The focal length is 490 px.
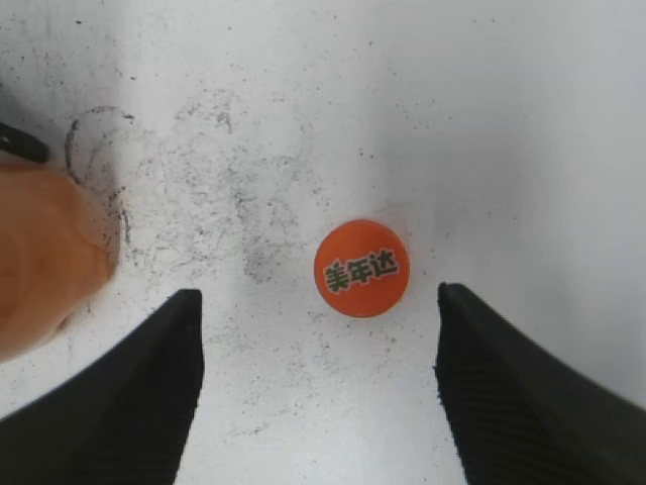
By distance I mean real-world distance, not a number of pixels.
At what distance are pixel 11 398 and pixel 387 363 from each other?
0.134 meters

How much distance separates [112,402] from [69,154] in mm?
122

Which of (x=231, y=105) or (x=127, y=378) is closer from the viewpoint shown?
(x=127, y=378)

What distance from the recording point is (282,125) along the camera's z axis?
0.527ft

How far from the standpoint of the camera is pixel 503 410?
85 mm

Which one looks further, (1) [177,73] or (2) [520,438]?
(1) [177,73]

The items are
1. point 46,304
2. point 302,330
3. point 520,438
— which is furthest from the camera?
point 302,330

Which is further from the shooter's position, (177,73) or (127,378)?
(177,73)

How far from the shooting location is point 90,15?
169 millimetres

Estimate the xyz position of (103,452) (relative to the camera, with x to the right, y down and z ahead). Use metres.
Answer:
(-0.032, 0.033, 0.072)

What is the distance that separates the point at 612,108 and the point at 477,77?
3.9cm

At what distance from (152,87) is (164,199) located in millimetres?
37

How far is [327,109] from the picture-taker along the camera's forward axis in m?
0.158

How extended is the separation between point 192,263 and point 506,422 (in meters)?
0.114

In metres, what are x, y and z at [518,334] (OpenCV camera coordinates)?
(0.037, 0.021, 0.095)

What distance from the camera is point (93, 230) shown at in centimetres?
16.5

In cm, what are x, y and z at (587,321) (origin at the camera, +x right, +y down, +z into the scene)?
(7.9, 3.0, 14.9)

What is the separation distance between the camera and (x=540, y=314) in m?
0.151

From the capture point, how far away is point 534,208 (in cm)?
15.0

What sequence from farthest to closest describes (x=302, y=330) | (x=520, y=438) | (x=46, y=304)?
(x=302, y=330), (x=46, y=304), (x=520, y=438)

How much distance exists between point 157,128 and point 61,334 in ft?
0.261

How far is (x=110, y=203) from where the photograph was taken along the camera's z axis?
0.558 feet

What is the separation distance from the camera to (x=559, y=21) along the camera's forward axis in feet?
0.482
